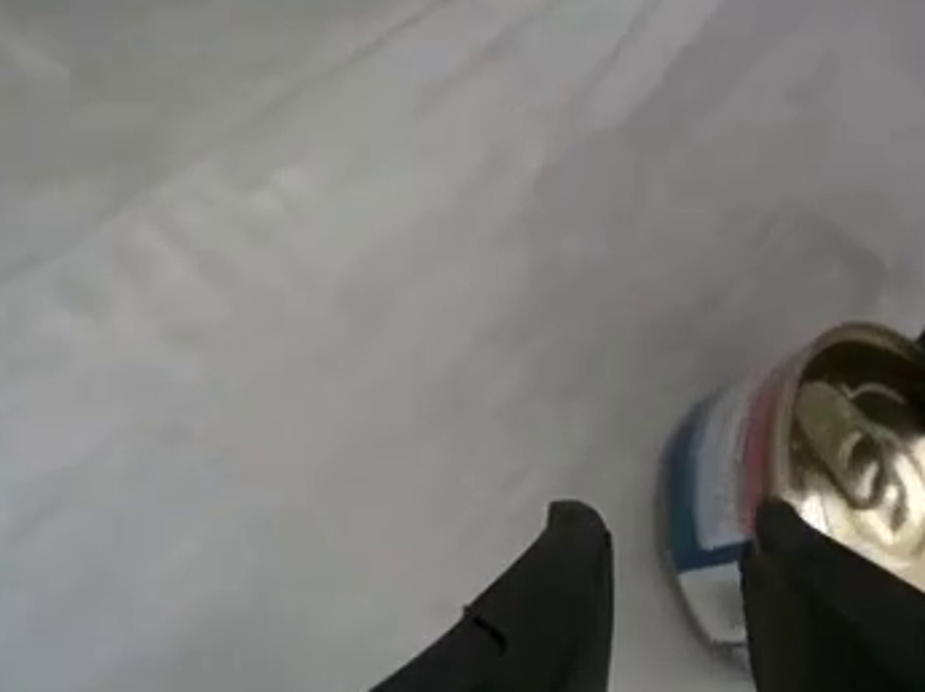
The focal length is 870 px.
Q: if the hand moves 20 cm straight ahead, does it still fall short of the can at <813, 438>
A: No
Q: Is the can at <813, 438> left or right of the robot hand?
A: right
